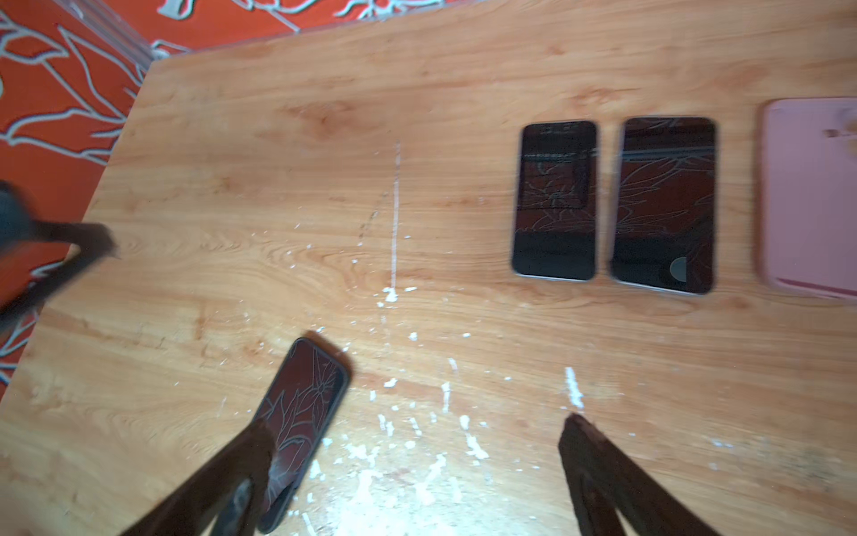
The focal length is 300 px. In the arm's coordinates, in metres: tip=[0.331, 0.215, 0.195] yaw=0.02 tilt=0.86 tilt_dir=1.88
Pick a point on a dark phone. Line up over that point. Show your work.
Dark phone: pixel (299, 406)
Going straight down, the gripper lands at: (481, 395)
Gap right in the image ≈ -0.172 m
Gap up in the image ≈ -0.011 m
Image right, in the arm's axes = (cos(yaw), sin(yaw)) = (cos(0.02), sin(0.02)) = (1.000, 0.020)
Image up, in the arm's axes = (-sin(yaw), cos(yaw)) = (-0.020, 1.000)
Move = gap right × image right + gap up × image up = -0.172 × (1.000, 0.020) + (-0.011) × (-0.020, 1.000) = (-0.172, -0.014) m
Goal = tip + move = (0.331, 0.215) + (-0.172, -0.014) = (0.159, 0.201) m
Length of the move = √((-0.172)² + (-0.014)²) = 0.173 m
Lined up before moving (within 0.02 m)? 0.173 ≥ 0.02, so no
